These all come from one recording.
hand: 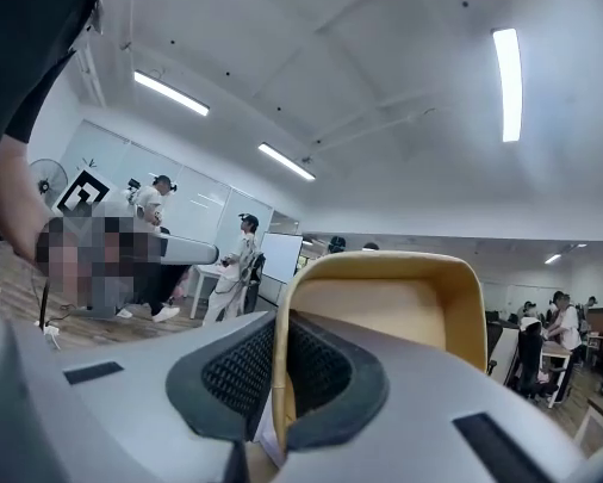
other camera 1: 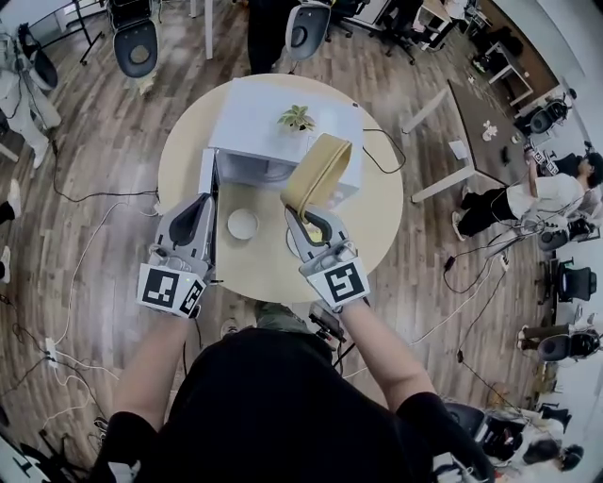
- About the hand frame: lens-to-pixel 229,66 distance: 192 cm
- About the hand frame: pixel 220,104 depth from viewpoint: 265 cm
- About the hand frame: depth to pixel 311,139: 324 cm
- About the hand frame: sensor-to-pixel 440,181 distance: 279 cm
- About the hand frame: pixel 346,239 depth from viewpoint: 407 cm
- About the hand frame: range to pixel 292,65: 186 cm
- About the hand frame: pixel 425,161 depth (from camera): 292 cm
